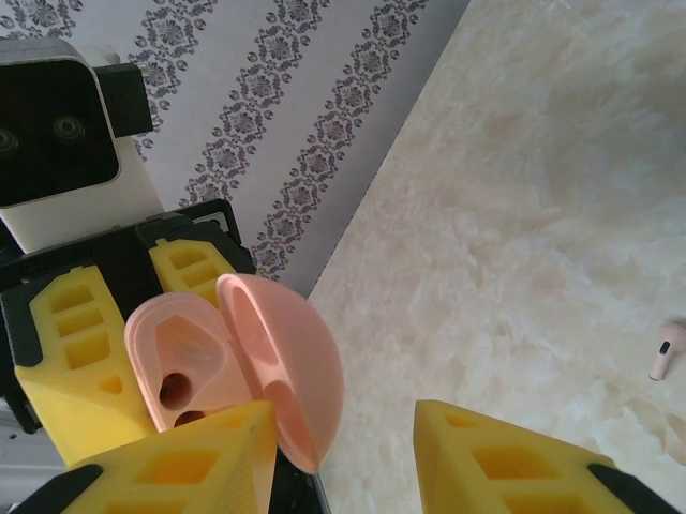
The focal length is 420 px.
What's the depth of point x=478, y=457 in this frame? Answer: 2.8 inches.
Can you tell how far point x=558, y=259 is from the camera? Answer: 12.6 inches.
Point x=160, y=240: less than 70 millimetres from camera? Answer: Nope.
